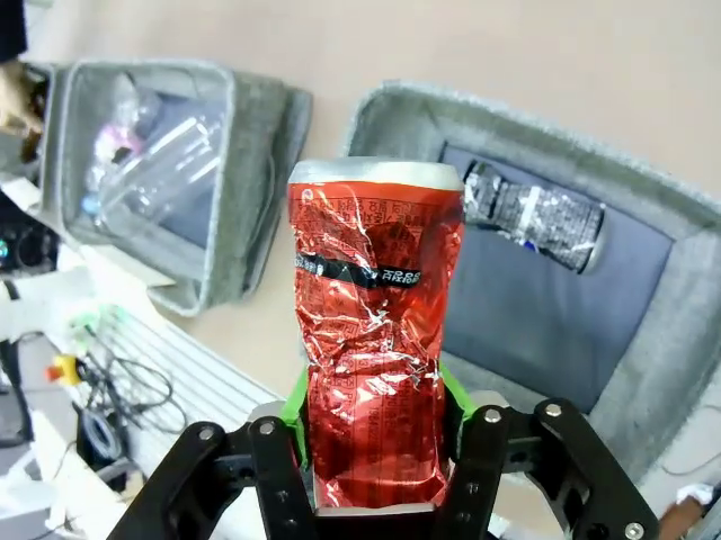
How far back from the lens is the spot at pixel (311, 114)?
~0.368 meters

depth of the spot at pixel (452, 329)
~0.339 meters

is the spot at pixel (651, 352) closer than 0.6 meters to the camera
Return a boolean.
true

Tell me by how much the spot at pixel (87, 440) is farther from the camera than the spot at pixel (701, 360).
~0.605 meters

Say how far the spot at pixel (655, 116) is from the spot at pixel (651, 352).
~0.189 meters

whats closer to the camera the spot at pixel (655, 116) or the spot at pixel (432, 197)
the spot at pixel (432, 197)

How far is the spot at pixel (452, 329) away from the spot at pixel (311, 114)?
~0.236 meters

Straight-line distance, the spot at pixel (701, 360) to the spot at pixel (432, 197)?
~0.234 meters

